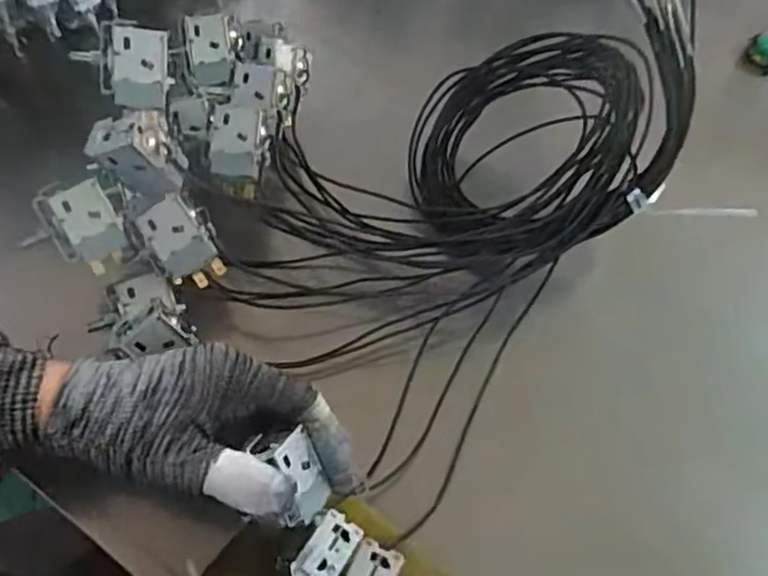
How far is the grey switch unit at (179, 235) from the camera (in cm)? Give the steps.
Opposite edges: (153, 203), (207, 285)
Real span ≈ 6.0 cm
Apparent span = √((207 - 153)² + (285 - 203)²) = 98 px
Focal length ≈ 690 px
Depth = focal length × real span / apparent span = 690 × 6.0 / 98 = 42.2 cm
